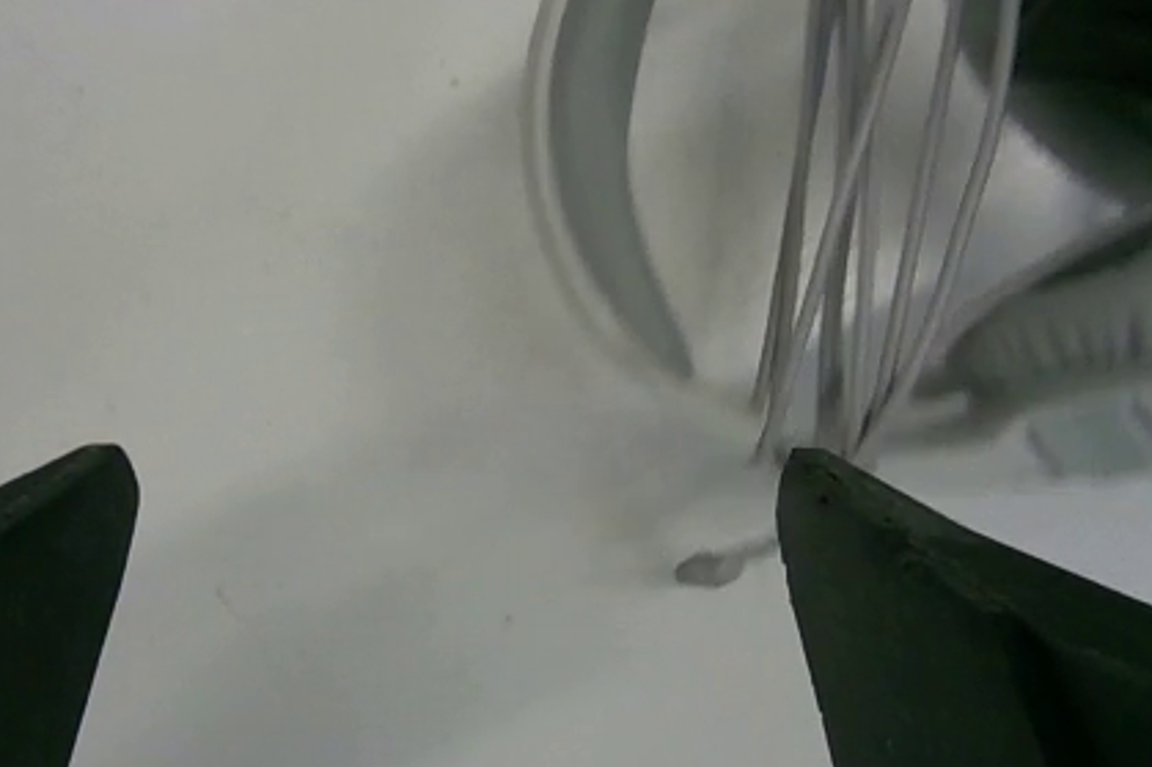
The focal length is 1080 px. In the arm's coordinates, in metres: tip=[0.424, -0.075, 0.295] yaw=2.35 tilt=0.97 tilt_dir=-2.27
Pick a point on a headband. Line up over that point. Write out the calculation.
Headband: pixel (589, 136)
Spot straight below the gripper: (576, 446)
Error right in the picture ≈ 0.015 m
Error up in the picture ≈ 0.081 m
Picture right, in the arm's axes = (cos(yaw), sin(yaw)) = (cos(2.35), sin(2.35)) = (-0.703, 0.711)
Picture up, in the arm's axes = (-sin(yaw), cos(yaw)) = (-0.711, -0.703)
Move = error right × picture right + error up × picture up = 0.015 × (-0.703, 0.711) + 0.081 × (-0.711, -0.703) = (-0.068, -0.046) m
Goal = tip + move = (0.424, -0.075) + (-0.068, -0.046) = (0.356, -0.121) m
Length of the move = √((-0.068)² + (-0.046)²) = 0.082 m
Lined up already (within 0.02 m)? 0.082 ≥ 0.02, so no
